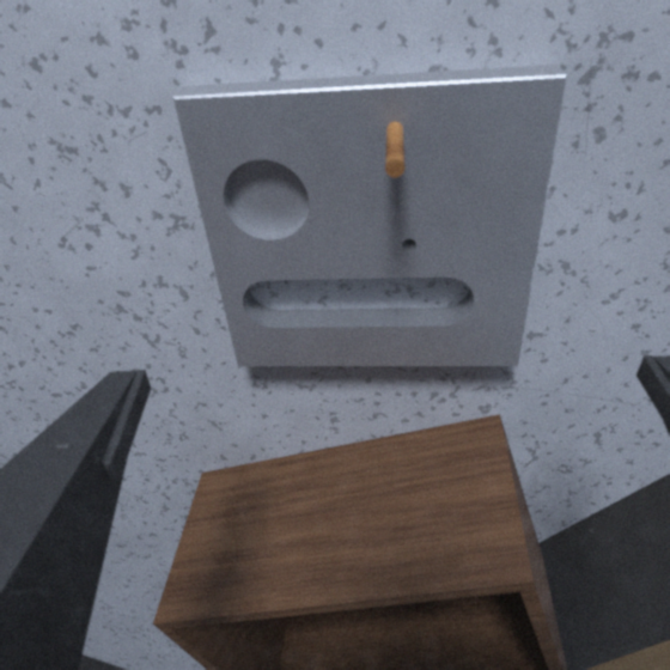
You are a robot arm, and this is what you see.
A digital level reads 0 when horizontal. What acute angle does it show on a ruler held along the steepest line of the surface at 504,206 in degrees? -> 0°
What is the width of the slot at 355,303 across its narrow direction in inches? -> 0.7 inches
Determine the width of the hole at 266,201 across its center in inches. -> 0.9 inches
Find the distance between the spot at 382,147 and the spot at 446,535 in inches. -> 4.7 inches
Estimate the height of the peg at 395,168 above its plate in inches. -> 0.9 inches
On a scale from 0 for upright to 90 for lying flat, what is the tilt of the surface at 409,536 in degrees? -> 0°
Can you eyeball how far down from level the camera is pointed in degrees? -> 51°
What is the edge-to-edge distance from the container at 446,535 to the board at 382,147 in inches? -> 1.3 inches
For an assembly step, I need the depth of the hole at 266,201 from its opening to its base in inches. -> 0.2 inches
